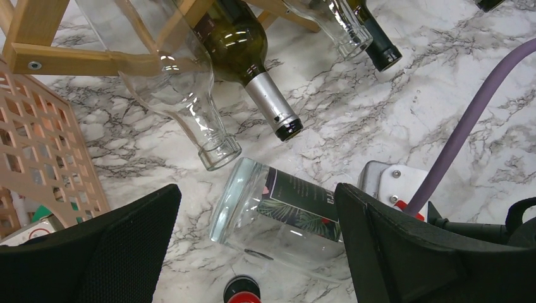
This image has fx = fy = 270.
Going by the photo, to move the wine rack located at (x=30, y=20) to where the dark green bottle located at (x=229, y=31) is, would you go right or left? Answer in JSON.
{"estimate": "right"}

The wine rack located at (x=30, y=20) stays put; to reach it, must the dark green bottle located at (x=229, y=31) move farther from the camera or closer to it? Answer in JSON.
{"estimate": "closer"}

